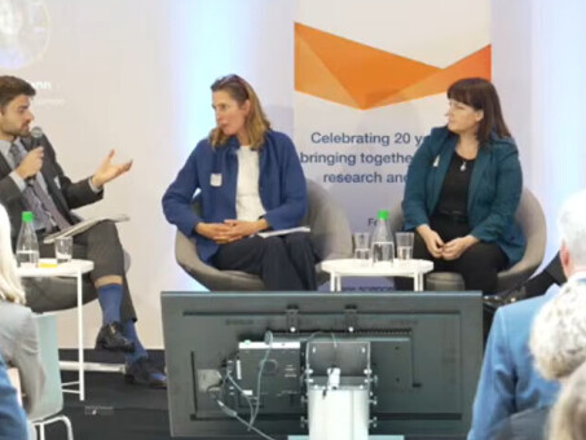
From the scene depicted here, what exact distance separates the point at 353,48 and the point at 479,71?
66 centimetres

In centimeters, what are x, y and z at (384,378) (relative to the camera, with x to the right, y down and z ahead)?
(27, 47, 419)

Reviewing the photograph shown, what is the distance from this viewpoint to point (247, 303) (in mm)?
4130

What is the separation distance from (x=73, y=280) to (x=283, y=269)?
1.01 meters

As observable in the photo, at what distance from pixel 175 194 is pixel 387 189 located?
1153 millimetres

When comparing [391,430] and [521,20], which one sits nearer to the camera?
[391,430]

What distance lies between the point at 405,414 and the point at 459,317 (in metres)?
0.37

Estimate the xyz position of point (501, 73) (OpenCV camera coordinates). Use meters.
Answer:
(1.16, -0.82, 7.84)

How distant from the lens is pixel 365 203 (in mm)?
7503

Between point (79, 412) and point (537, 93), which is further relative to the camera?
point (537, 93)

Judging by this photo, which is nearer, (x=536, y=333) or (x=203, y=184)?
(x=536, y=333)

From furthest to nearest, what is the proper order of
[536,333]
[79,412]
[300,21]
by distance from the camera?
[300,21] > [79,412] > [536,333]

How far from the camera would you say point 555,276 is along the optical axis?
689 cm

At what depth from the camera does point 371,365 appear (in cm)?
418

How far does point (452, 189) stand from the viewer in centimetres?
702

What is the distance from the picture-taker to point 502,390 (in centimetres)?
314

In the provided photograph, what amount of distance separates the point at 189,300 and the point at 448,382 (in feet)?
2.61

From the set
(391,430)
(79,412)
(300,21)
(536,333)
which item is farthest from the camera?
(300,21)

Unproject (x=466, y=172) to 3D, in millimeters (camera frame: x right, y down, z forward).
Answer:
(864, -235, 7017)

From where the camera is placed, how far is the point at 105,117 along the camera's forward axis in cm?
786

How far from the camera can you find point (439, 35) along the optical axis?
288 inches

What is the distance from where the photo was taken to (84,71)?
7812mm

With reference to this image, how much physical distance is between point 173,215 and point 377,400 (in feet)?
9.90
